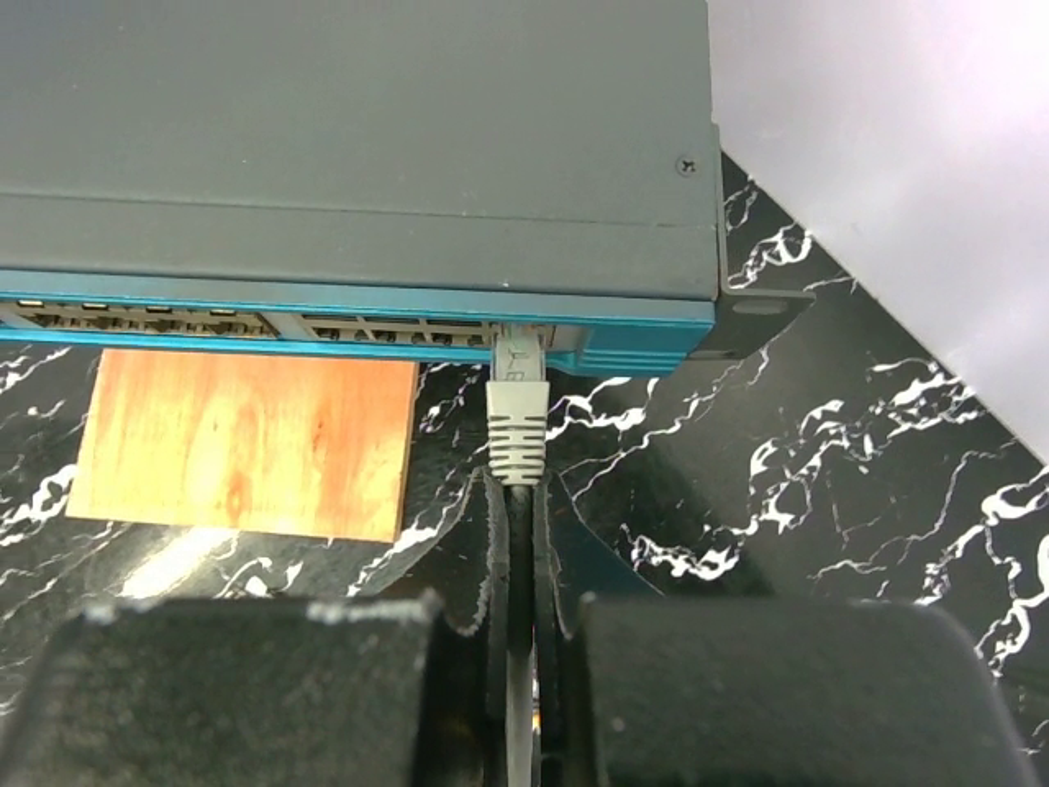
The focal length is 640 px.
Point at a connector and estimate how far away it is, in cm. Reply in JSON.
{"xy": [518, 389], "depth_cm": 12.7}
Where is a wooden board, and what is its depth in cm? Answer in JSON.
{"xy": [267, 443], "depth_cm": 42.3}
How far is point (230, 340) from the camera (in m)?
0.157
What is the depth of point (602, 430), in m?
0.427
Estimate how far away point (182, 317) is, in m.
0.146
